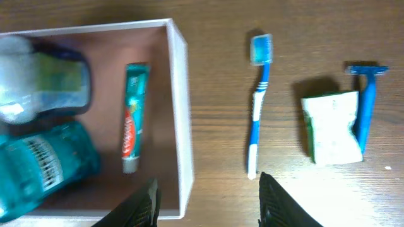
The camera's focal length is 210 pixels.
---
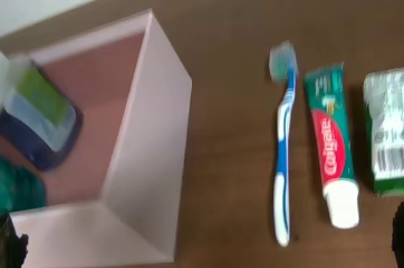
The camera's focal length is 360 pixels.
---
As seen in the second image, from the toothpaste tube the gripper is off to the left.
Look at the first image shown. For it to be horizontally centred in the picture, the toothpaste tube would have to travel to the right.
